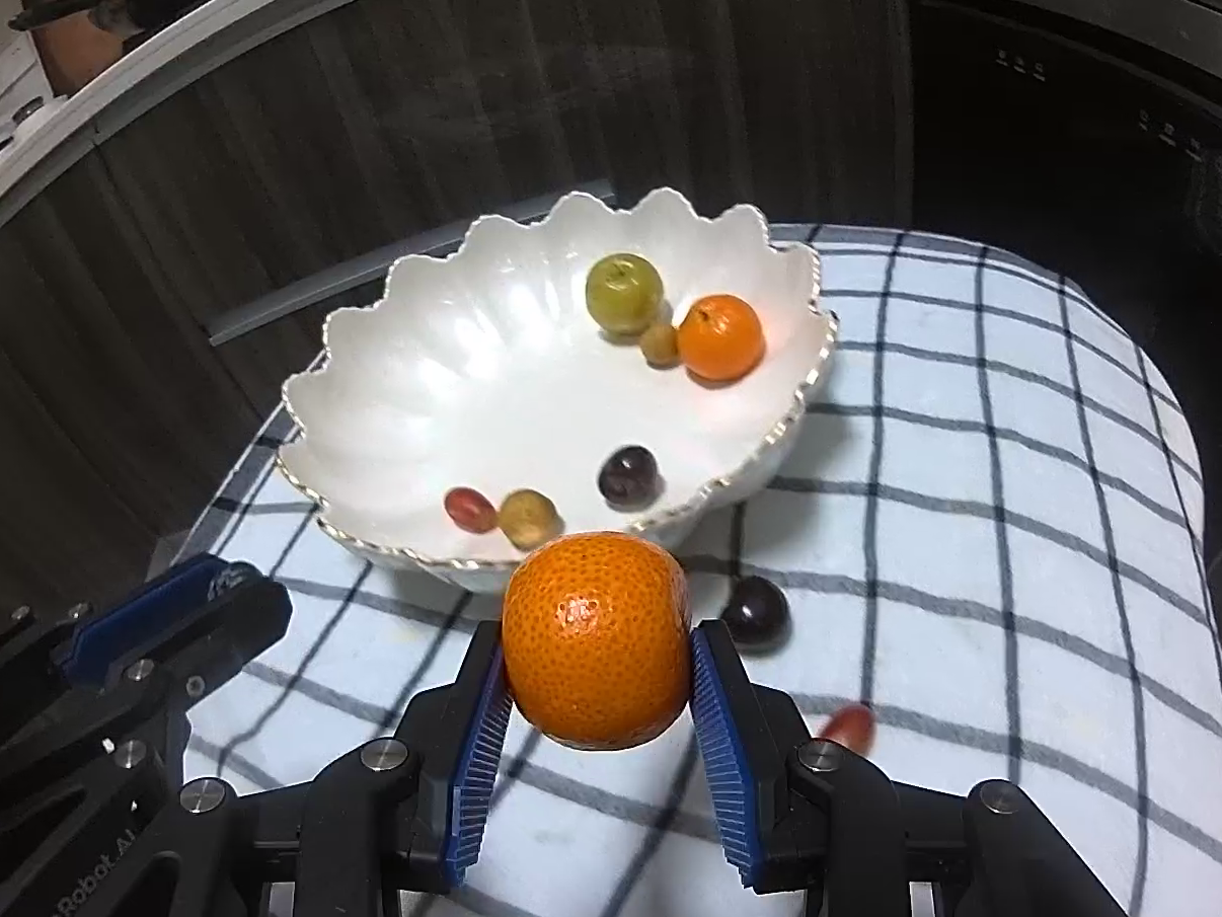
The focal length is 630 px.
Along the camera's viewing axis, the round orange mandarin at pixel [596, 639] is 10.3 cm out.
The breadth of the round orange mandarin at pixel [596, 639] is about 3.4 cm.
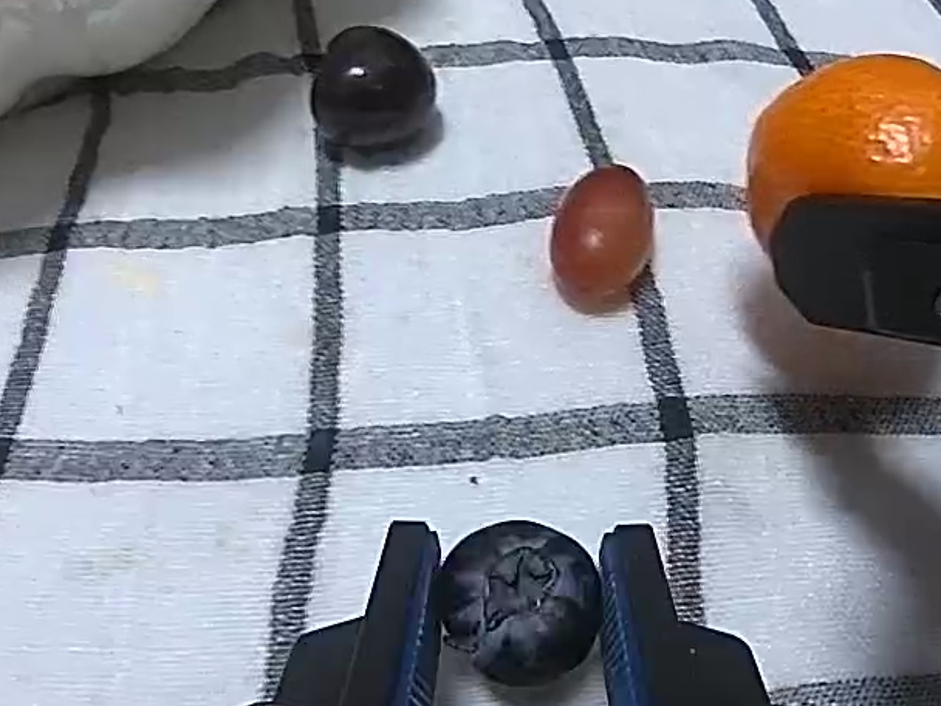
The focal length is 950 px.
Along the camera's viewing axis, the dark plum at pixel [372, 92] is 19.0 cm out.
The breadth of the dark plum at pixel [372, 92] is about 2.6 cm.
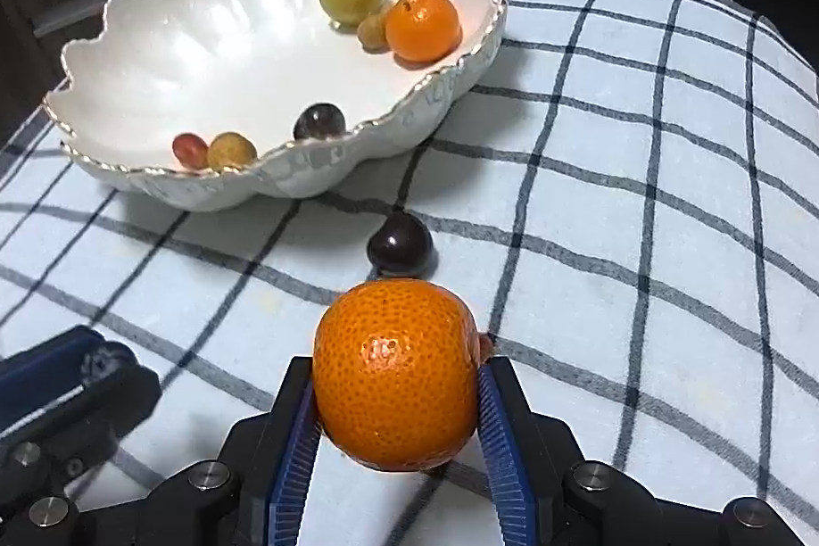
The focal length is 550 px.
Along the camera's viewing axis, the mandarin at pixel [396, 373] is 10.3 cm out.
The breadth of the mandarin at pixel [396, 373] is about 3.5 cm.
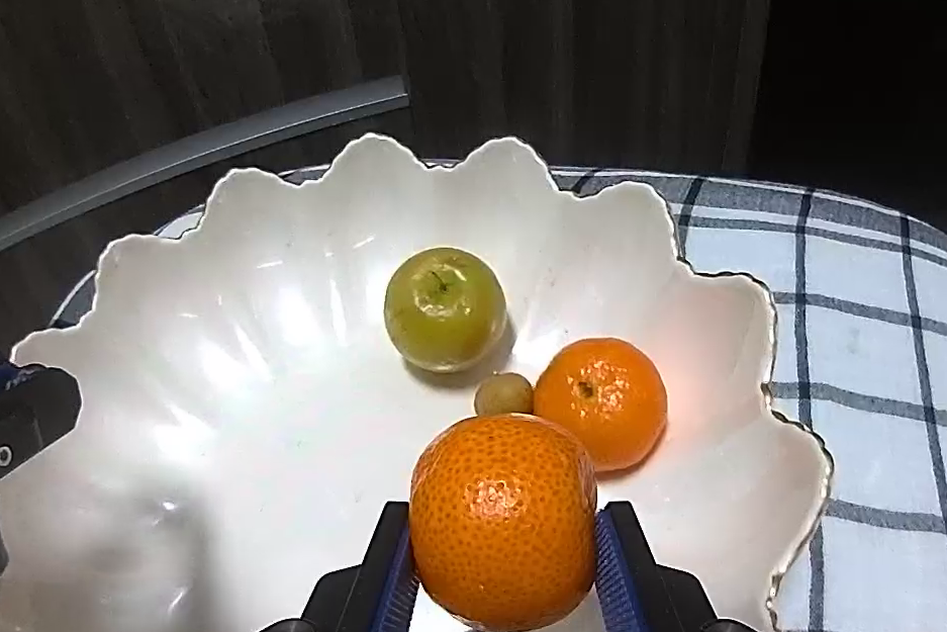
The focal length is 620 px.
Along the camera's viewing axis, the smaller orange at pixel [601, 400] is 20.0 cm out.
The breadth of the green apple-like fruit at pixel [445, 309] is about 4.6 cm.
